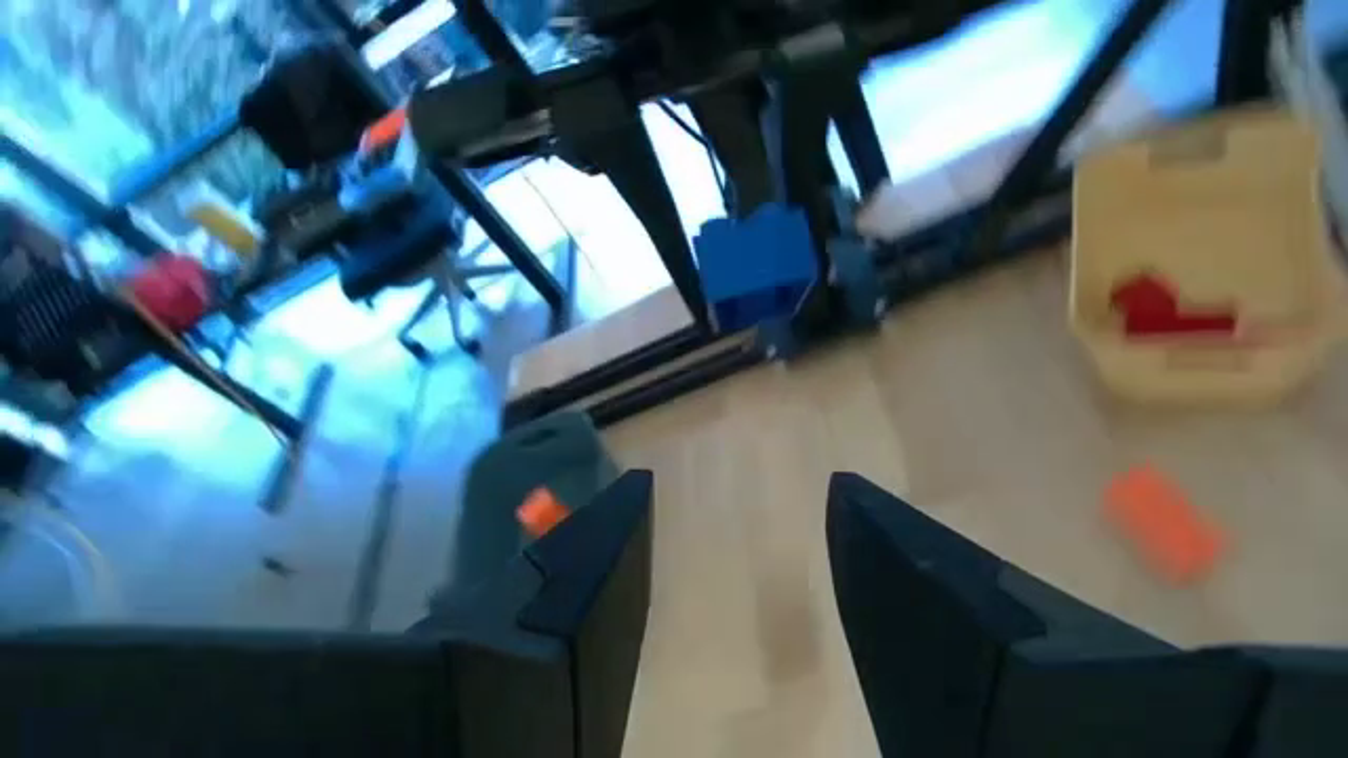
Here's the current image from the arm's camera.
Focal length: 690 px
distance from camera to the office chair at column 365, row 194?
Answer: Roughly 191.9 centimeters.
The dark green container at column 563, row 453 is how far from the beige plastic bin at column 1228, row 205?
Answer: 60.1 centimeters
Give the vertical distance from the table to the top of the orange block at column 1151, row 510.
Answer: It reaches 2.5 centimeters.
